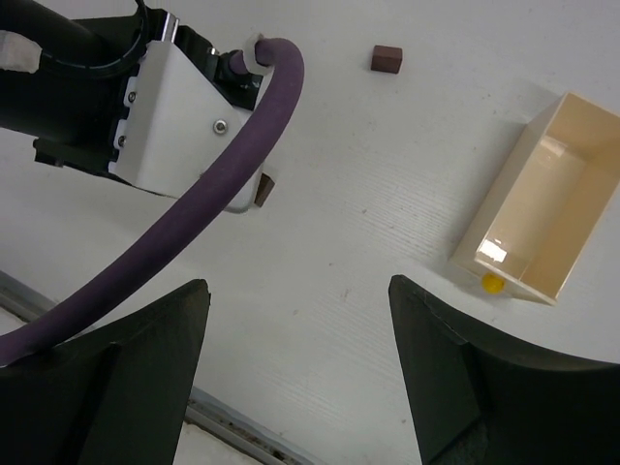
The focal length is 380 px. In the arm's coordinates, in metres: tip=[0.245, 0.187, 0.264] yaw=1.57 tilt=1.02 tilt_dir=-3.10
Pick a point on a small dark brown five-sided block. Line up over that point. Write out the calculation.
Small dark brown five-sided block: at (386, 57)
Spot straight below the gripper: (324, 288)
Gap right in the picture ≈ 0.067 m
Gap up in the picture ≈ 0.227 m
Picture right, in the arm's axes = (cos(yaw), sin(yaw)) = (cos(1.57), sin(1.57)) = (0.001, 1.000)
Picture up, in the arm's axes = (-sin(yaw), cos(yaw)) = (-1.000, 0.001)
Move = gap right × picture right + gap up × picture up = 0.067 × (0.001, 1.000) + 0.227 × (-1.000, 0.001) = (-0.227, 0.067) m
Target = tip + move = (0.245, 0.187) + (-0.227, 0.067) = (0.018, 0.254) m
Length of the move = √((-0.227)² + 0.067²) = 0.237 m
Lined up already (within 0.02 m)? 0.237 ≥ 0.02, so no
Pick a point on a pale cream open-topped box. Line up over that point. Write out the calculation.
Pale cream open-topped box: at (528, 232)
Spot straight below the gripper: (324, 288)
Gap right in the picture ≈ 0.203 m
Gap up in the picture ≈ 0.052 m
Picture right, in the arm's axes = (cos(yaw), sin(yaw)) = (cos(1.57), sin(1.57)) = (0.001, 1.000)
Picture up, in the arm's axes = (-sin(yaw), cos(yaw)) = (-1.000, 0.001)
Move = gap right × picture right + gap up × picture up = 0.203 × (0.001, 1.000) + 0.052 × (-1.000, 0.001) = (-0.052, 0.203) m
Target = tip + move = (0.245, 0.187) + (-0.052, 0.203) = (0.193, 0.390) m
Length of the move = √((-0.052)² + 0.203²) = 0.210 m
Lined up already (within 0.02 m)? 0.210 ≥ 0.02, so no
